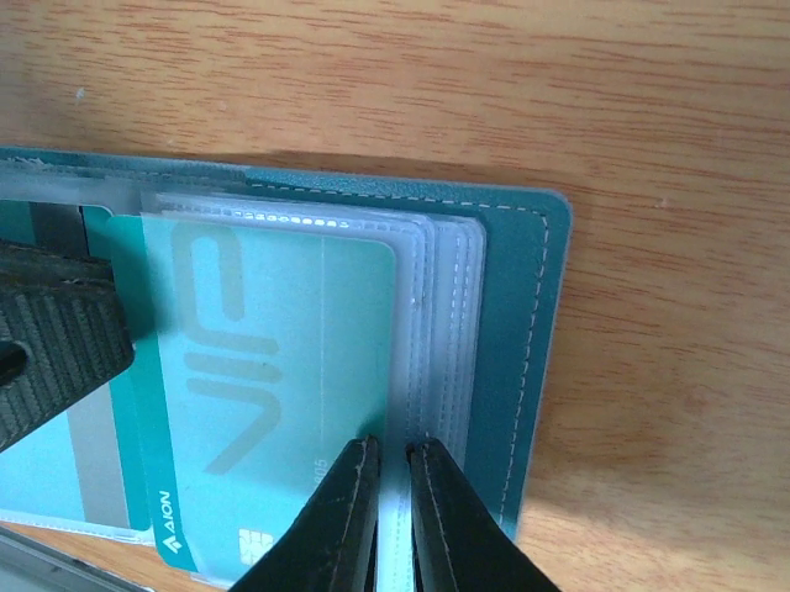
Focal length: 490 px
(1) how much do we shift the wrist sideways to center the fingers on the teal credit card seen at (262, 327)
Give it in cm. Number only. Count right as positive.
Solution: -2.5
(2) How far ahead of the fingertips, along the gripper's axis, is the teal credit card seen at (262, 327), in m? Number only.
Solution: 0.007
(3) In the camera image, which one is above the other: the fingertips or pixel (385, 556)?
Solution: the fingertips
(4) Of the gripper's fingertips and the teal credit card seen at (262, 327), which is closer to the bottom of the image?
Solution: the gripper's fingertips
